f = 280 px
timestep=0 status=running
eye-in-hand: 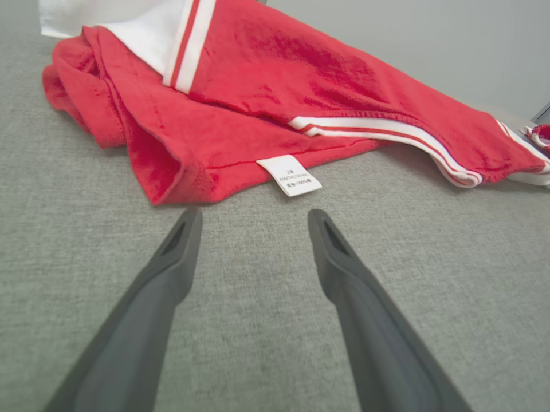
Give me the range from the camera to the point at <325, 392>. Maybe 10 cm.
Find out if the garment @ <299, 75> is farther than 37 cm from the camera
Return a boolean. false
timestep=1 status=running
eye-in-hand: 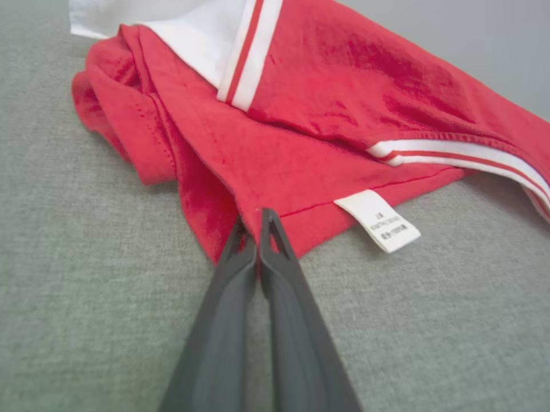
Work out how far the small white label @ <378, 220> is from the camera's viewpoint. I'd estimate 12 cm.
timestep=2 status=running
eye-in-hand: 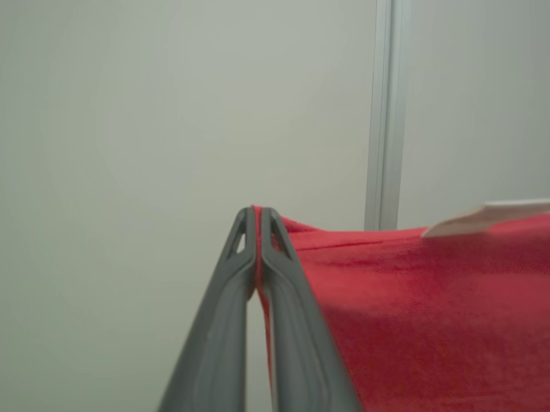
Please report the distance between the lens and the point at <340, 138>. Estimated at 55 cm.
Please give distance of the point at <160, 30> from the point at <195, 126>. Just about 19 cm.
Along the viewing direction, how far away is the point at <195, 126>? Roughly 52 cm from the viewpoint.
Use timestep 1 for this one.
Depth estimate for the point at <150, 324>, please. Close to 8 cm.
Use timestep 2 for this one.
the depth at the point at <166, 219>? Its depth is about 52 cm.
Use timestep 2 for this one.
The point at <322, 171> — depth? The point at <322, 171> sits about 54 cm away.
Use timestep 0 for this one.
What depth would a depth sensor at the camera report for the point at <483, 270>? Close to 17 cm.
